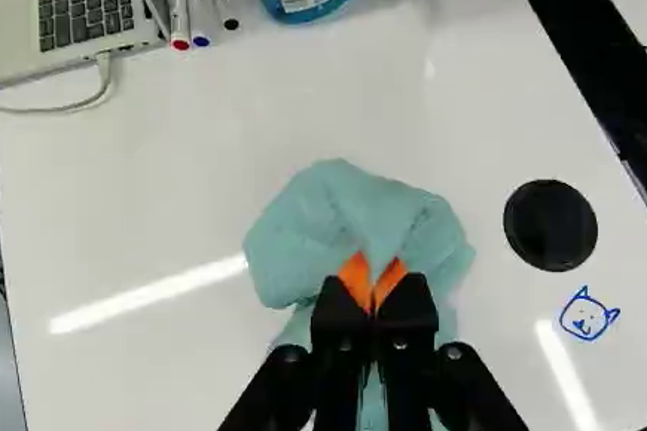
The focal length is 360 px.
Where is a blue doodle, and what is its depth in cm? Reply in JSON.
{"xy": [588, 314], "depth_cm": 32.1}
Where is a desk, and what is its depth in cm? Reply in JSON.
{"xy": [140, 189], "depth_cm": 35.1}
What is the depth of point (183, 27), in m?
0.38
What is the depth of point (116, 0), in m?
0.39
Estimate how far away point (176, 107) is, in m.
0.37
